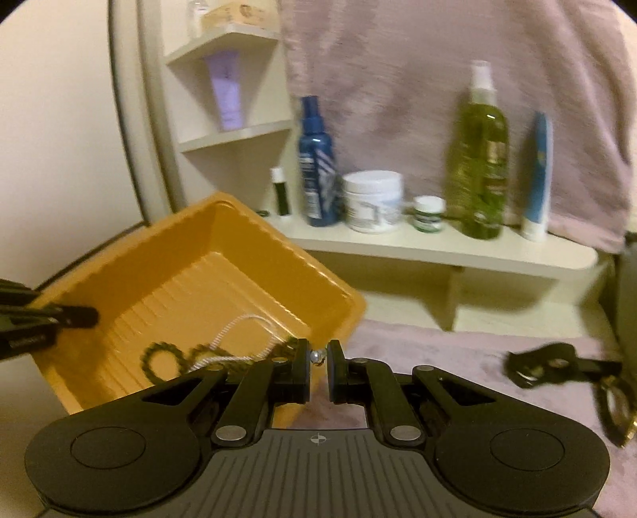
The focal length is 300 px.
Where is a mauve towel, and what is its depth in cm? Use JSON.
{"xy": [388, 69], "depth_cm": 25.6}
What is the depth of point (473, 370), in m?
0.246
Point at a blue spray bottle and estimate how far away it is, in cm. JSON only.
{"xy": [321, 184], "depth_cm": 31.6}
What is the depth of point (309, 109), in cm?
28.6
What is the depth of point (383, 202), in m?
0.290
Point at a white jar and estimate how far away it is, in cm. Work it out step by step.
Position in the image: (372, 193)
Edges: (344, 201), (402, 201)
Size in the image = 402 - 344 = 58 px
Physical size ≈ 6.1 cm
Distance = focal length · physical size / size in the image = 300 · 6.1 / 58 = 31.6 cm
